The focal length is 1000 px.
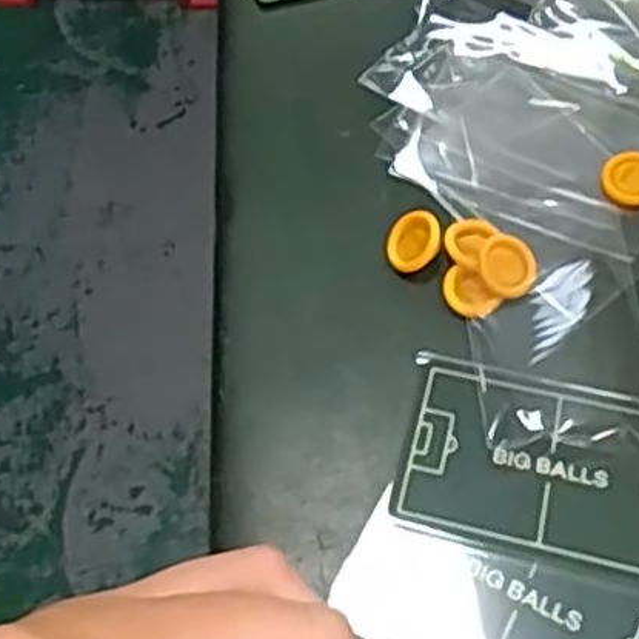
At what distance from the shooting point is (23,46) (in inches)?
58.16

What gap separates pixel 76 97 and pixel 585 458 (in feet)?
4.232

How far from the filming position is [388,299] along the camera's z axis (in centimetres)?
32.7

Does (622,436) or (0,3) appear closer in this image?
(622,436)

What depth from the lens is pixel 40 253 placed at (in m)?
1.286

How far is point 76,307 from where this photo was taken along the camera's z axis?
1.241 meters

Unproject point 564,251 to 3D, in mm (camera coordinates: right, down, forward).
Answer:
(81, -23, 327)

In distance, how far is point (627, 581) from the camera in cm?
27.5

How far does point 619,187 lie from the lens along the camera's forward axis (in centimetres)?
33.4

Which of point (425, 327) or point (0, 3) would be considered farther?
point (0, 3)

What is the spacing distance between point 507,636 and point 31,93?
1.342 meters

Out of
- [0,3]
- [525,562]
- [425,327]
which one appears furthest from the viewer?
[0,3]

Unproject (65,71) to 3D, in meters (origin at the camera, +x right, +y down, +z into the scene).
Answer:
(-0.380, -0.372, 1.463)

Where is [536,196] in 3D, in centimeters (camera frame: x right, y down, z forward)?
(7.5, -4.3, 33.9)

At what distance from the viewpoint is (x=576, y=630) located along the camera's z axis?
0.270 meters

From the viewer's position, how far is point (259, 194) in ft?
1.167

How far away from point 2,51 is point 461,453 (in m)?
1.364

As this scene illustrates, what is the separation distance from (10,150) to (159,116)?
0.714 feet

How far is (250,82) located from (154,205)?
92.9 cm

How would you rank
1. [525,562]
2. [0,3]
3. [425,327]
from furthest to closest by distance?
1. [0,3]
2. [425,327]
3. [525,562]

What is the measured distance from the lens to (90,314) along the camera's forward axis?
124.1 centimetres

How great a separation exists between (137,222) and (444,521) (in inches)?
41.42
